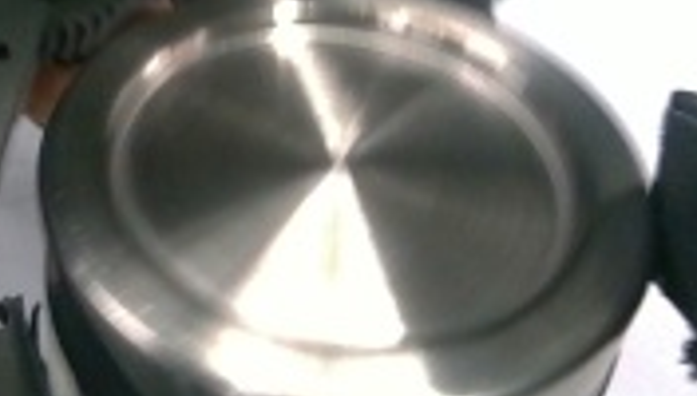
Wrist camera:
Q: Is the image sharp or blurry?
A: Somewhat blurry
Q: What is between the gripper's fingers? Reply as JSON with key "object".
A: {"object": "round brushed metal object"}
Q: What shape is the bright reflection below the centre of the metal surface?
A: Roughly triangular, like a wedge
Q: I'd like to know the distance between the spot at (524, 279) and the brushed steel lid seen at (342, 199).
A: About 1.8 centimetres, straight-line.
